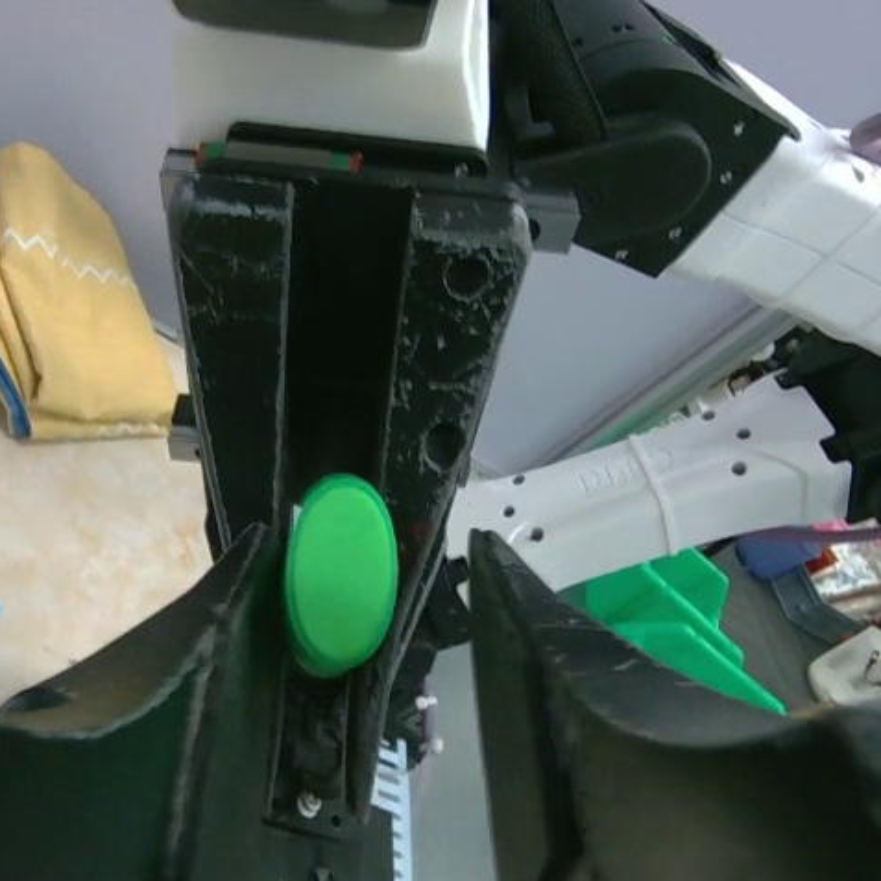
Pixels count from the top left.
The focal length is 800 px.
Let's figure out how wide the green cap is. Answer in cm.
1.5 centimeters.
